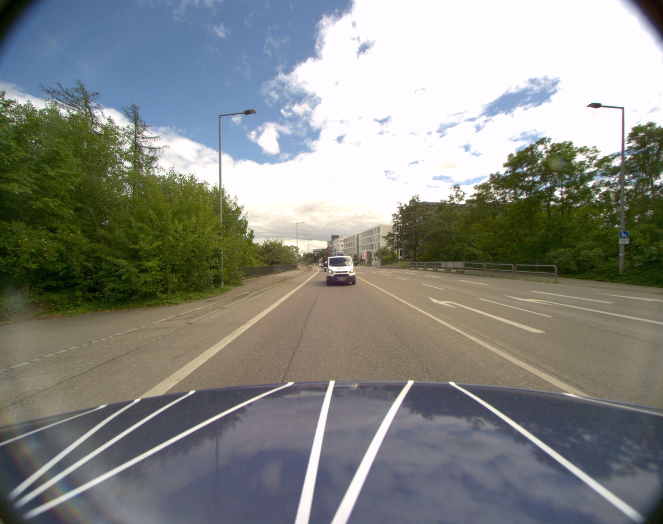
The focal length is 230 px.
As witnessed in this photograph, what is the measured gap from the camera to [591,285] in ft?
42.7

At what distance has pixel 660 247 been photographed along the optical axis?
13.1 meters

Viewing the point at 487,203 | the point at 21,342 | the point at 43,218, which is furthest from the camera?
the point at 487,203

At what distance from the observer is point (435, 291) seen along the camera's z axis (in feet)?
40.5

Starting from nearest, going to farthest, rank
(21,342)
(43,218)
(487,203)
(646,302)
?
(21,342) → (646,302) → (43,218) → (487,203)

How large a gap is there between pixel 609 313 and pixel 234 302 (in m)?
12.8

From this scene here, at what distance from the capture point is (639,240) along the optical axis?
13745mm

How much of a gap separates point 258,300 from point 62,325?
6323 mm

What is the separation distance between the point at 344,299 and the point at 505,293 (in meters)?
7.72

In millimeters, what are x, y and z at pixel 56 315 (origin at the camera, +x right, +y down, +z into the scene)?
(-10373, 1918, 8748)

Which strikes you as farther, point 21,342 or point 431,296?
point 431,296

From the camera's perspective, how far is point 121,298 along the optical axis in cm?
946

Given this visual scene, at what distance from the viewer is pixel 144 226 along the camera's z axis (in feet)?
32.5

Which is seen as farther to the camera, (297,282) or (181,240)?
(297,282)

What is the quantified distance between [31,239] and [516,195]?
2984 centimetres

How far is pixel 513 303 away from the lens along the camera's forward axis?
338 inches

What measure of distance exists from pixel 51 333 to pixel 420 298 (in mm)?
12371

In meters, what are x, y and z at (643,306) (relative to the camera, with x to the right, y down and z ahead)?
(10.20, 1.36, 7.64)

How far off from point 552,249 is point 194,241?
24.8m

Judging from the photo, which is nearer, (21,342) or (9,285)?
(21,342)

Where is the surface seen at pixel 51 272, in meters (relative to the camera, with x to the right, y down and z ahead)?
(-10.32, 0.28, 8.53)

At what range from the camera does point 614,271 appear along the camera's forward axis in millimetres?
13379

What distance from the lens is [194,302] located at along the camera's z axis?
35.5 feet
